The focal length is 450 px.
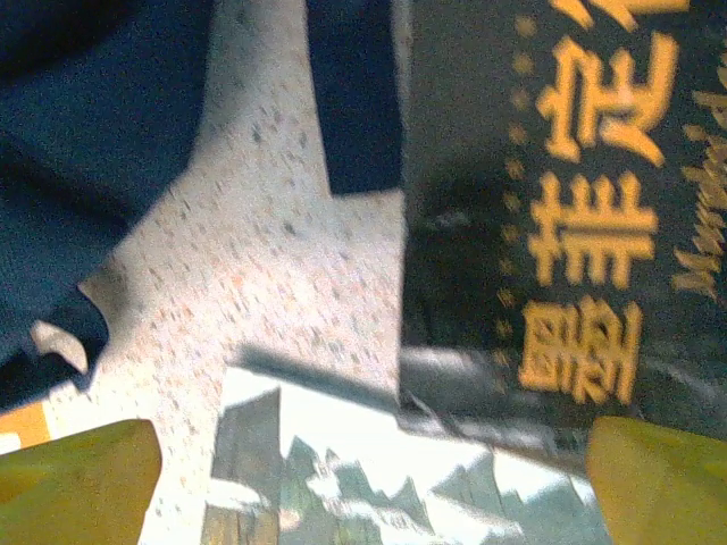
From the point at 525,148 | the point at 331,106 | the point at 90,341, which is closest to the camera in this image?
the point at 525,148

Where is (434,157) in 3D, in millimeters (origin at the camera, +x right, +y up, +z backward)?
(18, 31, -114)

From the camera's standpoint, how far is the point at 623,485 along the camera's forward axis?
0.081 metres

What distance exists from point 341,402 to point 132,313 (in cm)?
8.6

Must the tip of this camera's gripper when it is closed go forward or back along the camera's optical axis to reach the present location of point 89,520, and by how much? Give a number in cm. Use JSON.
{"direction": "back", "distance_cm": 2.1}

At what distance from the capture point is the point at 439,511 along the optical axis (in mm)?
144

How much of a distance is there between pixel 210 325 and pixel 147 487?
7.3 centimetres

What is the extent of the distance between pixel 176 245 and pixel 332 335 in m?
0.064

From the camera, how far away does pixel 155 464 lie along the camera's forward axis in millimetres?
92

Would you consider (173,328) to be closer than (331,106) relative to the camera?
No

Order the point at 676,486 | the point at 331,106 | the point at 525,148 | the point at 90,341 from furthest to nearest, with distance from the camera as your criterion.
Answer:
the point at 90,341
the point at 331,106
the point at 525,148
the point at 676,486

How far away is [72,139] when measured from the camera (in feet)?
0.343

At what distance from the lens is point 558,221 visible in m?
0.109

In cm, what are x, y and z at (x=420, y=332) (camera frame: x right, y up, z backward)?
(1.5, -1.5, -12.2)

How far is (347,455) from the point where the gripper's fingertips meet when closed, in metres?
0.062

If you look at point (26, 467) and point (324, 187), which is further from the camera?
point (324, 187)

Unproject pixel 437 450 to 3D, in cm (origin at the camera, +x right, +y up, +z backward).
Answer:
(2.3, -5.5, -14.1)

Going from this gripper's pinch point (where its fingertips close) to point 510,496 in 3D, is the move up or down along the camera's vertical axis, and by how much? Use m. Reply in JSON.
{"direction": "down", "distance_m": 0.033}

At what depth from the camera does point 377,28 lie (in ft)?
0.404

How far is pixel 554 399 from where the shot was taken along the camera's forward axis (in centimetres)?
11.6

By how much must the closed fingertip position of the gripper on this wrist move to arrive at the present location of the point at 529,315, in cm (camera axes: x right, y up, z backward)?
(4.1, 2.5, -2.1)

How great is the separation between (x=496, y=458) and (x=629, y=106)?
0.339ft

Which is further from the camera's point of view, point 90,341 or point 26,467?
point 90,341

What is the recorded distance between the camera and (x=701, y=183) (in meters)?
0.100

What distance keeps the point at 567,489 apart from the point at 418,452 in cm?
4.5

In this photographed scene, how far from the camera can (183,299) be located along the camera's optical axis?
15.9 centimetres

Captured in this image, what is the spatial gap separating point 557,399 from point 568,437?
0.012 metres
